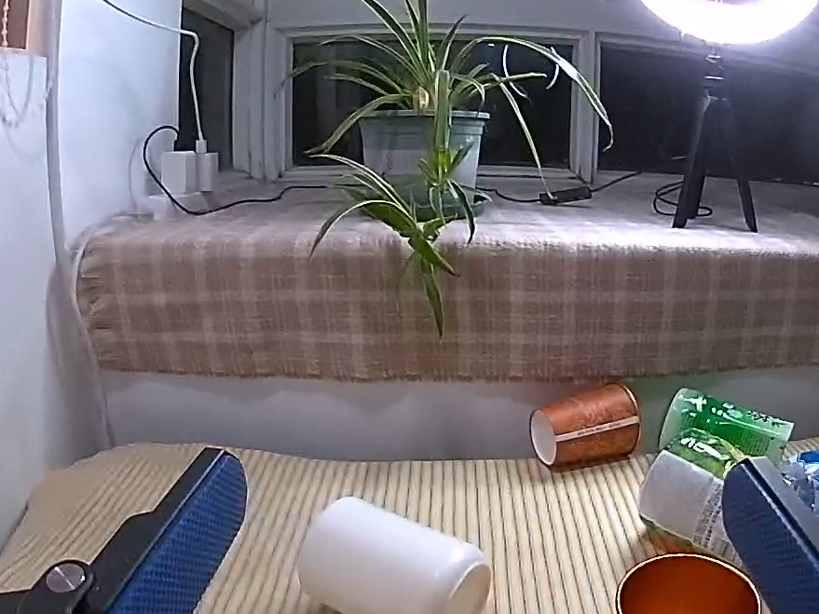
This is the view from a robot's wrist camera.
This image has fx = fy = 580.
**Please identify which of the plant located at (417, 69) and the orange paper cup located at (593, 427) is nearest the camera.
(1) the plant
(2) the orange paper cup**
(2) the orange paper cup

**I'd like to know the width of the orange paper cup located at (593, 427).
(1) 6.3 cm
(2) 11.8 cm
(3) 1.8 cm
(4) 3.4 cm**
(1) 6.3 cm

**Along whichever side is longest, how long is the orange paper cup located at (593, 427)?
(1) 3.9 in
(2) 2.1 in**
(1) 3.9 in

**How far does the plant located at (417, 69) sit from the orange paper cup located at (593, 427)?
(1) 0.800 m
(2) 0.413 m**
(2) 0.413 m

